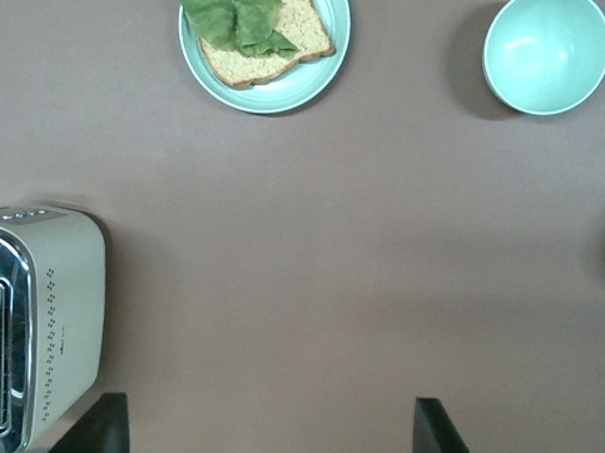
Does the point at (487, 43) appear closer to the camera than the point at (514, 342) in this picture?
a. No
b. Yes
b.
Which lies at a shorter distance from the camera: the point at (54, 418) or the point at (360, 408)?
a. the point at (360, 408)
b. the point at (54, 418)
b.
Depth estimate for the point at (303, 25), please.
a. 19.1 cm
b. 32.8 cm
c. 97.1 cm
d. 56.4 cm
d.
